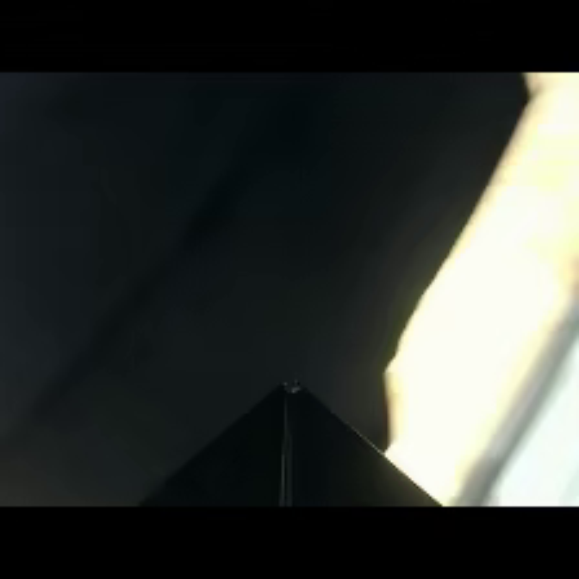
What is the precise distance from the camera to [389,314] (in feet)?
1.089

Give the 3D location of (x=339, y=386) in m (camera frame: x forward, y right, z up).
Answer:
(0.326, 0.037, -0.046)

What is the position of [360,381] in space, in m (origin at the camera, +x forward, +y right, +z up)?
(0.329, 0.048, -0.043)

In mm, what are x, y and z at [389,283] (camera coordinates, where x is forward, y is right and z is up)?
(329, 63, 9)

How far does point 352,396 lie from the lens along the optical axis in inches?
12.95

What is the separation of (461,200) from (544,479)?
0.569 feet

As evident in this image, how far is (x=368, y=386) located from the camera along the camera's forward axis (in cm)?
33.1

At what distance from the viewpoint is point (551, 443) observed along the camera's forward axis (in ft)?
1.205

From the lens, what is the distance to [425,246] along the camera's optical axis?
0.334 meters

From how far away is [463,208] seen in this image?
33.8cm

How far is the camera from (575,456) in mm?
373

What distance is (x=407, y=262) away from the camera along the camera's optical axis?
33.2 centimetres

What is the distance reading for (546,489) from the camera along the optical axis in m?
0.368
